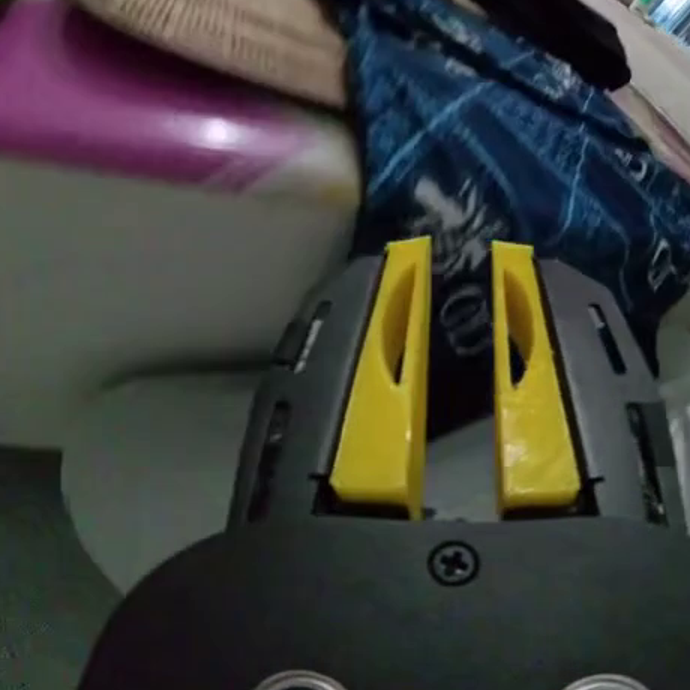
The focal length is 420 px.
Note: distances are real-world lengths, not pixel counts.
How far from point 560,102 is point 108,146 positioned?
0.448 m

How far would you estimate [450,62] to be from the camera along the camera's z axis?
0.304 m

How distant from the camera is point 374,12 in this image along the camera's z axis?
0.269m

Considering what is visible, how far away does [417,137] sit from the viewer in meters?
0.210

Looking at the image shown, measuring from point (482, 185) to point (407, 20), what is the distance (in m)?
0.211

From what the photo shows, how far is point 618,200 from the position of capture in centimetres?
30.7

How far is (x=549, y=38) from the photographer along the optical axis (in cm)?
56.0

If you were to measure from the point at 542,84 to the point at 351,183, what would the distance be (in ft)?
1.146

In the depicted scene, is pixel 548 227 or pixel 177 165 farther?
pixel 548 227

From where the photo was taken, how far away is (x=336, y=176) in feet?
0.640

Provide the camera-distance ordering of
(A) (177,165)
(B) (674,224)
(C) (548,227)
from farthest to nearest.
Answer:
(B) (674,224) → (C) (548,227) → (A) (177,165)

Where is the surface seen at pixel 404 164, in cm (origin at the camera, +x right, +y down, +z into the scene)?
(2.8, -9.1, 20.0)

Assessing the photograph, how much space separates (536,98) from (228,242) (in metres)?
0.370

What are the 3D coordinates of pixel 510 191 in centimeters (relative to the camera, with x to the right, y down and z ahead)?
(9.7, -9.0, 22.4)

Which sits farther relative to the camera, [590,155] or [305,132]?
[590,155]

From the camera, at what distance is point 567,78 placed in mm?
440

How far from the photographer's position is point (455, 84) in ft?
0.889

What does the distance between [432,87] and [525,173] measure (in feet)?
0.293

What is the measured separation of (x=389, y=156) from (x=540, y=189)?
0.400 ft

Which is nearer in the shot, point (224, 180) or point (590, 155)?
point (224, 180)

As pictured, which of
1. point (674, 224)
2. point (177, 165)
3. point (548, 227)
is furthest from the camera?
point (674, 224)

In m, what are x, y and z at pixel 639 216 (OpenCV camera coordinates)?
(0.271, -0.111, 0.310)

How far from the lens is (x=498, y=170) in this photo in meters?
0.229
